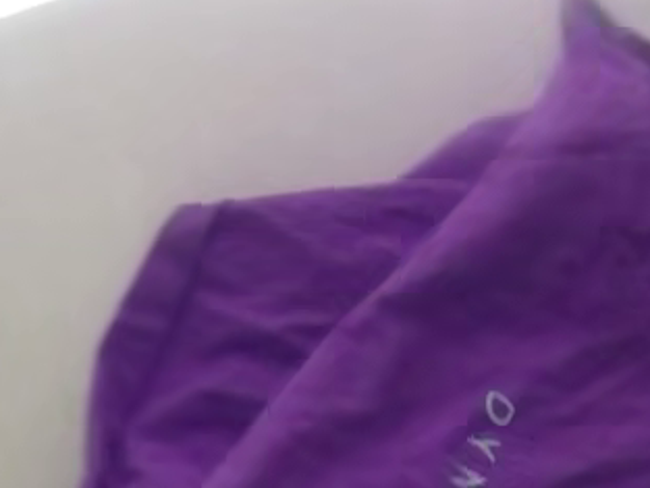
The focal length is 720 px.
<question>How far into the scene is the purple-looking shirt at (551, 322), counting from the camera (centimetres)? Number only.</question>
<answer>29.3</answer>
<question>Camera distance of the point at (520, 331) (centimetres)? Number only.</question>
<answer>28.8</answer>
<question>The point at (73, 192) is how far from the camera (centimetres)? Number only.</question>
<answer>33.2</answer>
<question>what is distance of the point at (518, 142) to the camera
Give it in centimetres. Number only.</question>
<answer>33.5</answer>
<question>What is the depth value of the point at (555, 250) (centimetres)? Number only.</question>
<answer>30.6</answer>
